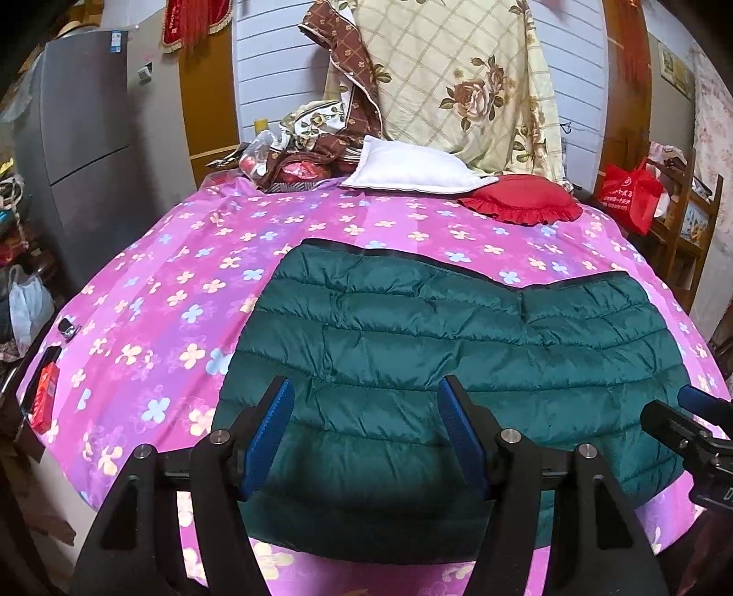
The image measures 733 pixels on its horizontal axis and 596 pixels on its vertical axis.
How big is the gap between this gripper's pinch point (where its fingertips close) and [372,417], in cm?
4.1

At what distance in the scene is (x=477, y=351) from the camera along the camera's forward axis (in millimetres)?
183

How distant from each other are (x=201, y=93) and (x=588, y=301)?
161.9 centimetres

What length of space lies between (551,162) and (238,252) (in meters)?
1.05

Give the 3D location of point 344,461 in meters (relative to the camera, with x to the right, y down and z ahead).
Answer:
(-0.012, 0.086, 0.140)

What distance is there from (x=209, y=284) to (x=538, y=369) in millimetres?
474

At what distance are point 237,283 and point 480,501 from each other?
43.6cm

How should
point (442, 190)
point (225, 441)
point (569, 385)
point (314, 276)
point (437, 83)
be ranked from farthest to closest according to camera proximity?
point (437, 83)
point (442, 190)
point (314, 276)
point (569, 385)
point (225, 441)

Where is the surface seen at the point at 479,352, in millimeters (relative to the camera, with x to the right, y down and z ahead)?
(78, 31, 182)

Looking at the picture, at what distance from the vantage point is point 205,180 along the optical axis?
0.89 metres

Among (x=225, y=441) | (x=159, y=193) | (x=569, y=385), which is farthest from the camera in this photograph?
(x=159, y=193)

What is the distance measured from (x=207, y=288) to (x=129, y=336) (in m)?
0.16

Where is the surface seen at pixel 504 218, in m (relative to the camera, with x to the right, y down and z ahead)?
(0.333, -0.214, 0.600)

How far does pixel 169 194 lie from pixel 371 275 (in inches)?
68.79

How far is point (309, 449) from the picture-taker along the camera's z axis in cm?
14.5

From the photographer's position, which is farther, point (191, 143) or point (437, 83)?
point (191, 143)

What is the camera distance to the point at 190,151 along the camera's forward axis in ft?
3.61

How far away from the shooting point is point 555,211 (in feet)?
2.11

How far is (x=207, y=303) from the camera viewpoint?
38.6cm

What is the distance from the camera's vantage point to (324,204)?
67.9 cm

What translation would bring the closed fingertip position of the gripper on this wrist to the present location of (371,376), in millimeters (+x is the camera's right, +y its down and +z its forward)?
(3, 11, 52)

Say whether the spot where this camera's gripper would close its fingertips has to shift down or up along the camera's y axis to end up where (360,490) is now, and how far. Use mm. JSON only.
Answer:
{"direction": "down", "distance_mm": 64}

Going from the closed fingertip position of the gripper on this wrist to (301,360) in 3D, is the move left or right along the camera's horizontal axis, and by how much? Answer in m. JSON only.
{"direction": "left", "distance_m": 0.046}

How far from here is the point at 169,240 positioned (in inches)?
22.25

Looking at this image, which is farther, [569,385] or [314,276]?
[314,276]

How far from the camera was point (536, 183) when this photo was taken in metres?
0.66

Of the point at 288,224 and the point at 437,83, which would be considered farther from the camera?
the point at 437,83
